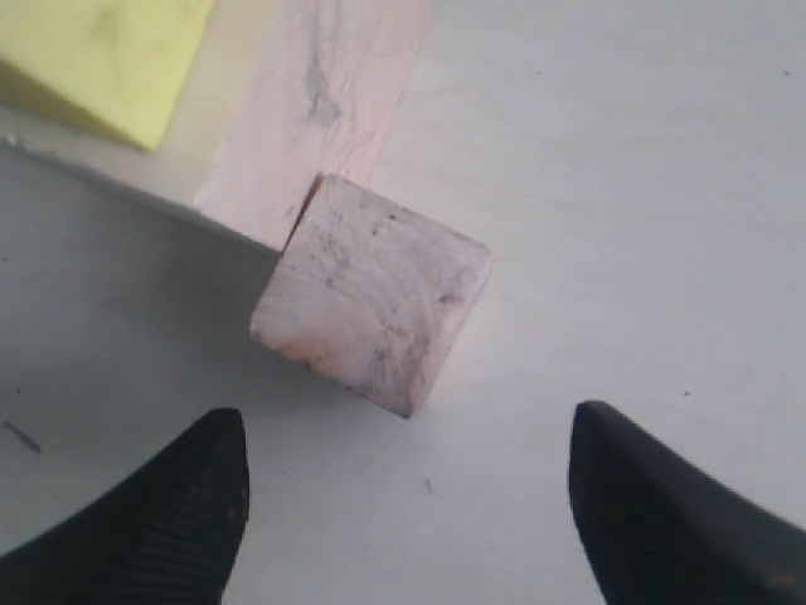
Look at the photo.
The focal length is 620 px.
The small cube located at (370, 295) sits 32mm from the gripper's fingertips.
In the photo, the yellow cube located at (96, 66) is found to the left of the gripper.
The up/down move of the end effector in its own frame that lines it up with the yellow cube located at (96, 66) is 71mm up.
